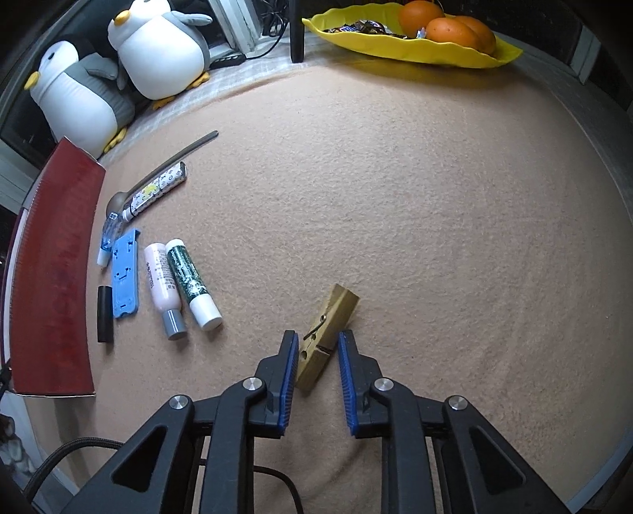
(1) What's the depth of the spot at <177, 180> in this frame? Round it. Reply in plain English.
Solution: In camera coordinates, the spot at <177, 180> has a depth of 0.18 m.
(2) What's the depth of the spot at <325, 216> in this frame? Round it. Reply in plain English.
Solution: In camera coordinates, the spot at <325, 216> has a depth of 0.16 m.
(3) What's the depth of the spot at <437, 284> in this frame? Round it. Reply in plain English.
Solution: In camera coordinates, the spot at <437, 284> has a depth of 0.13 m.
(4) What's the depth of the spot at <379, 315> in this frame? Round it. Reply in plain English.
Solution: In camera coordinates, the spot at <379, 315> has a depth of 0.14 m.
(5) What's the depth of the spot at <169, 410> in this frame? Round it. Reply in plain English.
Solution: In camera coordinates, the spot at <169, 410> has a depth of 0.06 m.
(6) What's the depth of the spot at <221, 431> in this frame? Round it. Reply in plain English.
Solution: In camera coordinates, the spot at <221, 431> has a depth of 0.05 m.
